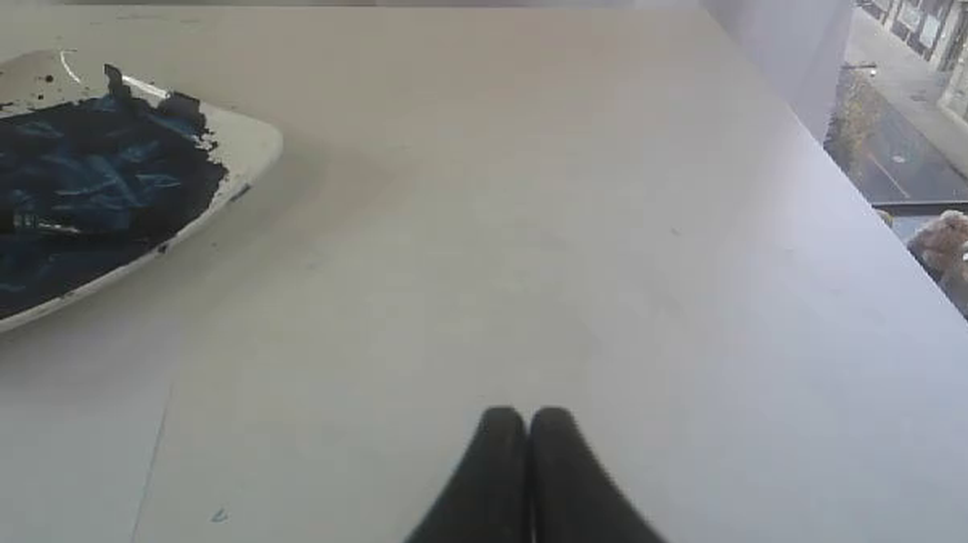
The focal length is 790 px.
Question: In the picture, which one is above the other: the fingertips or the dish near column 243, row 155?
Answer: the dish near column 243, row 155

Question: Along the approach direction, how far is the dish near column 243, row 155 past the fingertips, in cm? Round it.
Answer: 34 centimeters

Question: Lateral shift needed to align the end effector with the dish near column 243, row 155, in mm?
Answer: left by 148 millimeters

